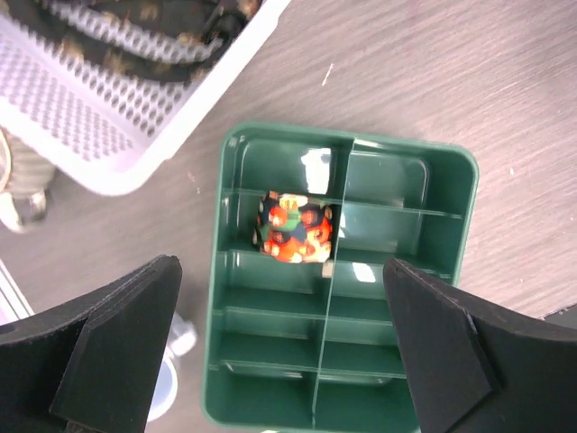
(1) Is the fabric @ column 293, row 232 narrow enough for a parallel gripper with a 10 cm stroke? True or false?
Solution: True
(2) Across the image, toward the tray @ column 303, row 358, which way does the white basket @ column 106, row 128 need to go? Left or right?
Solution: Right
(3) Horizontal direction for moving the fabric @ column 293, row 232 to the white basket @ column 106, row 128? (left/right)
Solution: Left
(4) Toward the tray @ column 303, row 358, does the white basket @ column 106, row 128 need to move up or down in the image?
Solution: Down
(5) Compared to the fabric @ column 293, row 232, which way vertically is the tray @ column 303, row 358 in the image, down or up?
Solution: Down
